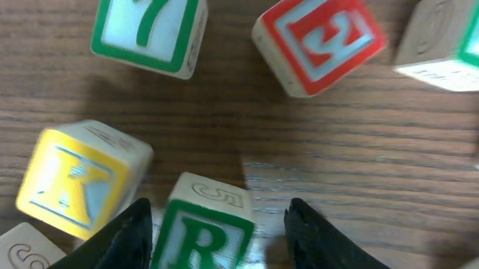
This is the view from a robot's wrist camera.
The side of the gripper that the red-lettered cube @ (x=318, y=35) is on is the right.
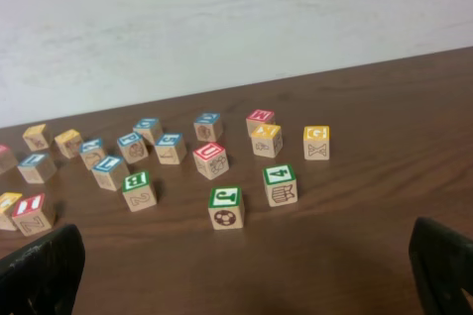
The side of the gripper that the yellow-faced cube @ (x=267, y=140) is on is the right.
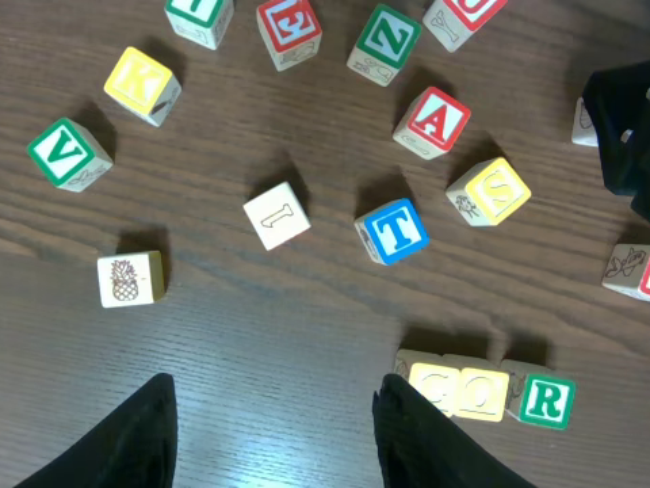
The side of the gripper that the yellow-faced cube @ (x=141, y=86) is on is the left.
